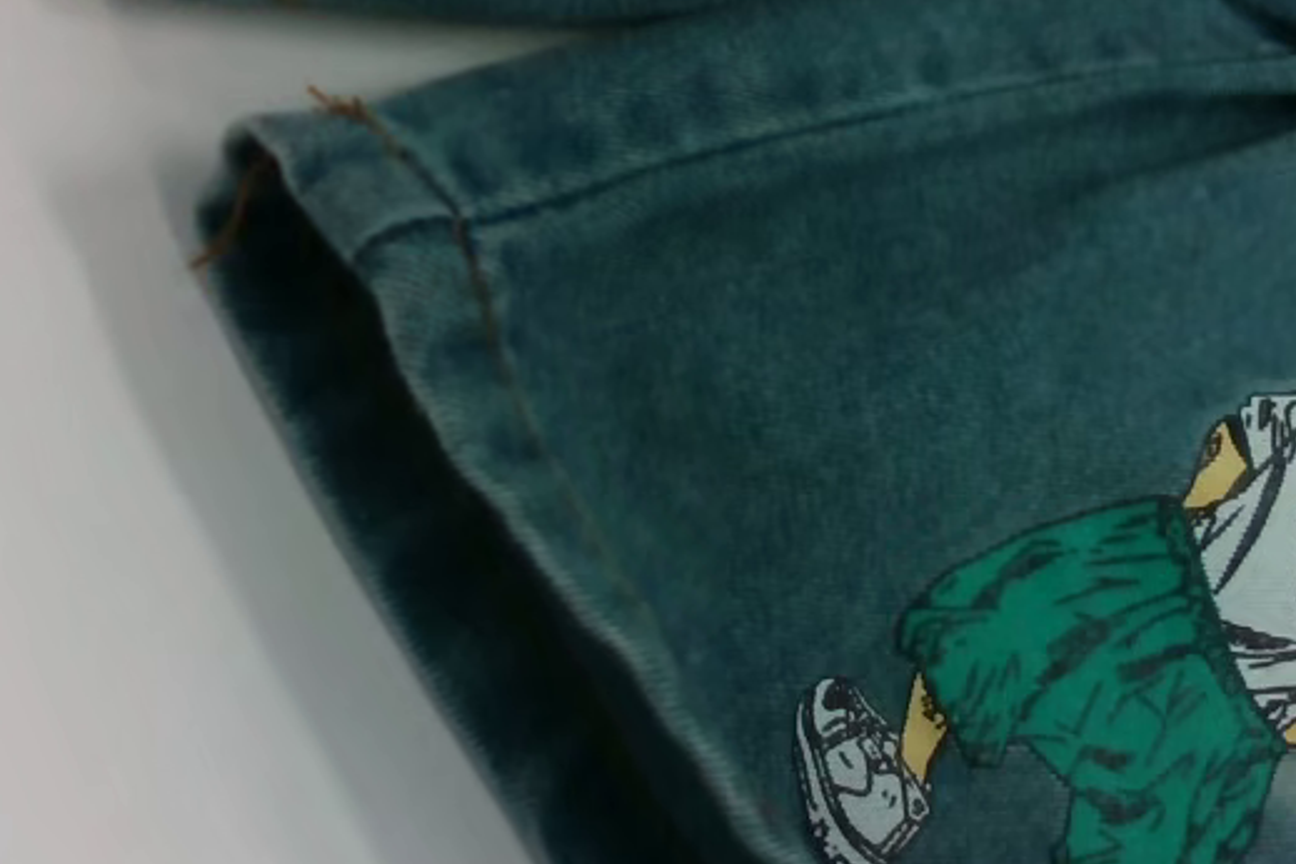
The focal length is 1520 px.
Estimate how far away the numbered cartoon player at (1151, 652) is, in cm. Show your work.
Physical span ≈ 5.6 cm
Endpoints: (1042, 525), (1268, 789)
Span in pixels = √((1268 − 1042)² + (789 − 525)²) = 348 px
Depth = focal length × physical span ÷ span in pixels = 1520 × 5.6 ÷ 348 = 24.5 cm
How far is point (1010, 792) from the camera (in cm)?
21.8
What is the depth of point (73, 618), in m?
0.165
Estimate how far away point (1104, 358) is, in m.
0.251
